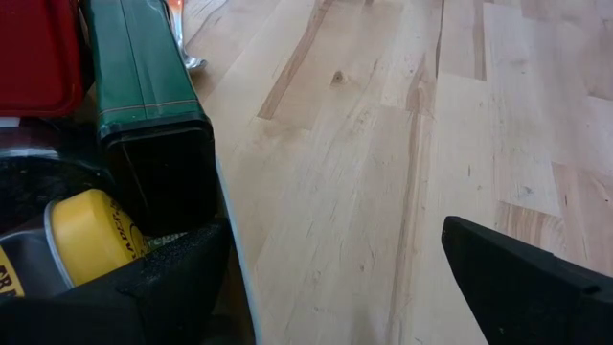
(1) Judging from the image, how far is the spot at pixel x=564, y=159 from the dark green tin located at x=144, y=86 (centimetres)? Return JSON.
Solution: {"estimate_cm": 27.3}
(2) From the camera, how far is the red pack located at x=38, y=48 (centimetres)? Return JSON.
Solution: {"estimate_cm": 8.2}
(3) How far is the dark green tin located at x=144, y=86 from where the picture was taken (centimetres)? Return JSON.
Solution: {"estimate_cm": 8.1}
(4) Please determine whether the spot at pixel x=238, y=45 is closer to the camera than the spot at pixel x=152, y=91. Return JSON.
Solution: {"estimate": false}
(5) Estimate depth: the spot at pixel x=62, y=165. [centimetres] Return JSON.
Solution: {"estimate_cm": 8.2}
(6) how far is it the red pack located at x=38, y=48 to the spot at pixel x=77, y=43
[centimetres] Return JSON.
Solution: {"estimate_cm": 1.0}
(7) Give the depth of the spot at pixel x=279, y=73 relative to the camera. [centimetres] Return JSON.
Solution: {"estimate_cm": 26.3}
